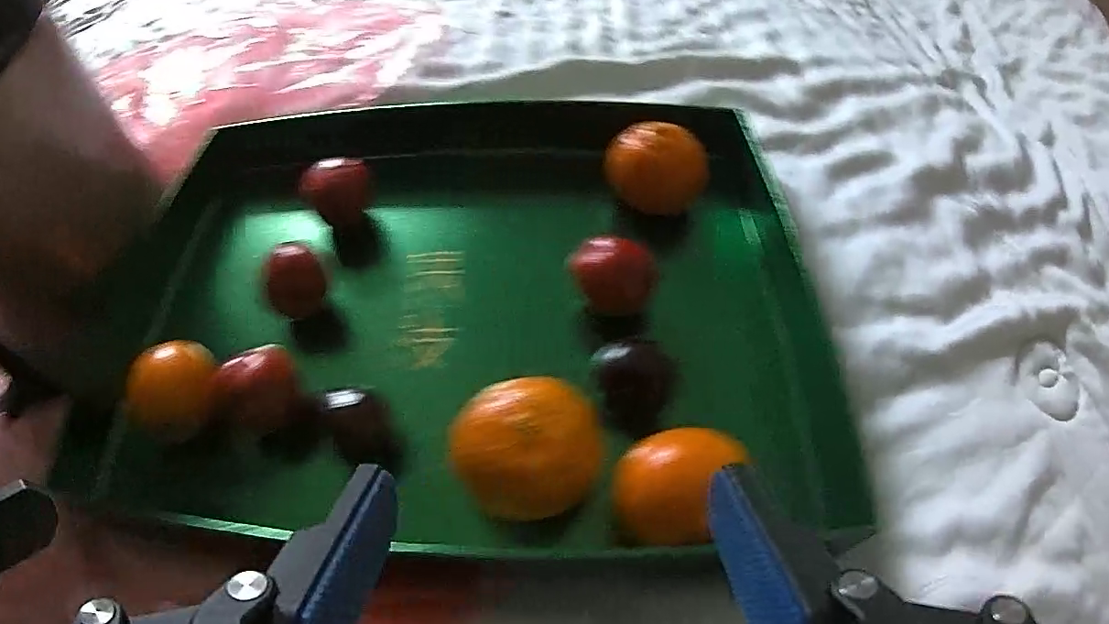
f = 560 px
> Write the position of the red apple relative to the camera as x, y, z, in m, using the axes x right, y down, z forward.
(-0.104, 0.022, 0.181)
